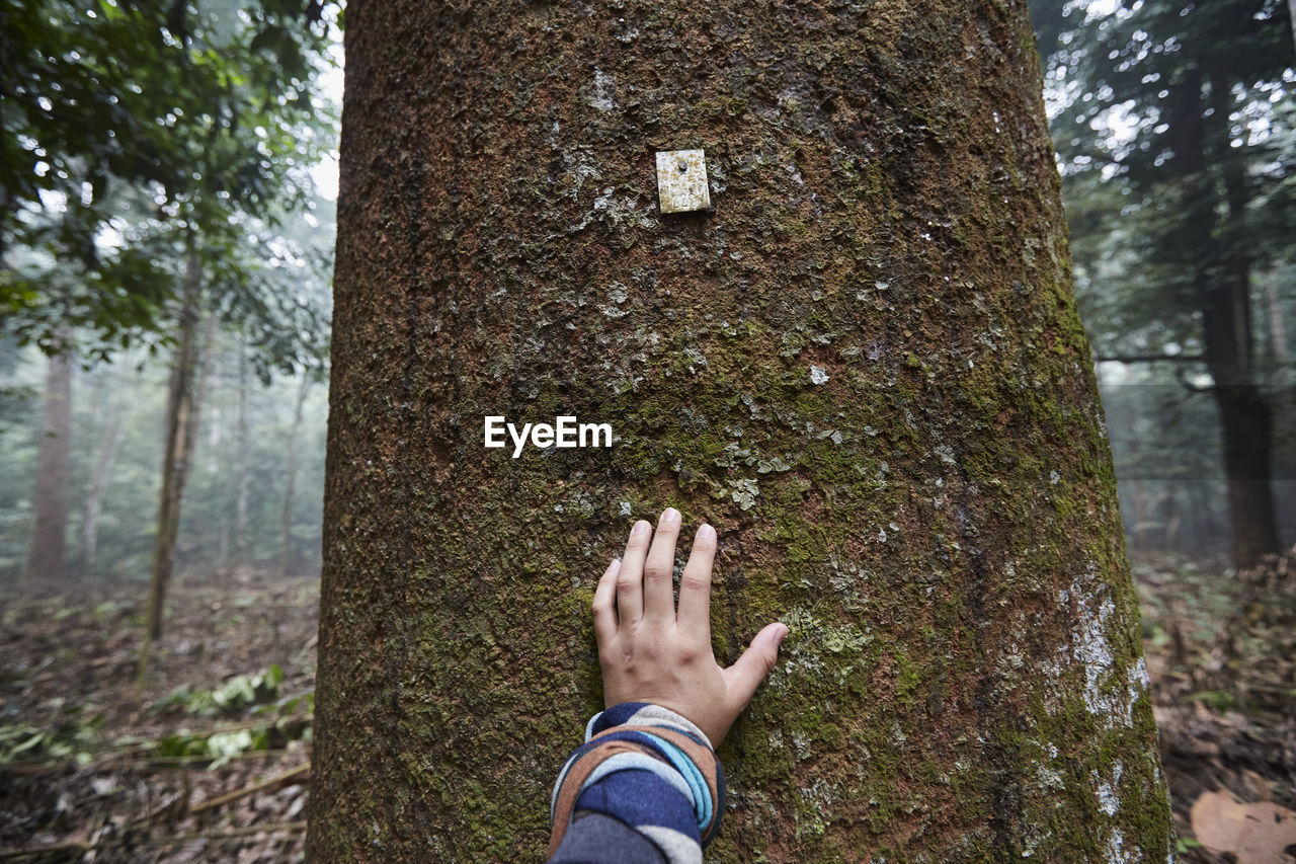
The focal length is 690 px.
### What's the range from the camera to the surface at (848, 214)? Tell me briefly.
Roughly 55.0 centimetres from the viewpoint.

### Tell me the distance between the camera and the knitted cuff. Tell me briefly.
Somewhere near 49.2 centimetres.

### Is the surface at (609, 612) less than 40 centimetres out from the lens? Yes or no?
no

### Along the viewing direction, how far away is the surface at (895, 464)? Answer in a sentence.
I'd estimate 53.5 centimetres.

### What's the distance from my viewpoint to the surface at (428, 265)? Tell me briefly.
Roughly 59.1 centimetres from the viewpoint.

